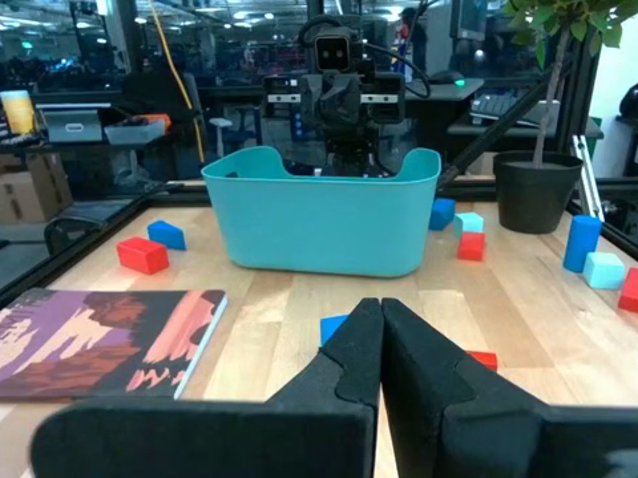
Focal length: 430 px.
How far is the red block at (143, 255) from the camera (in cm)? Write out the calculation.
Actual size ≈ 7.0 cm
Edges: (116, 246), (168, 264)
Apparent size = sqrt((168 - 116)^2 + (264 - 246)^2) = 55 px
Distance = focal length * actual size / apparent size = 430 * 7.0 / 55 = 54.7 cm
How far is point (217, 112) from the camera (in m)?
3.415
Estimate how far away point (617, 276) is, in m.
0.476
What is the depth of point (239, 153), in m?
0.597
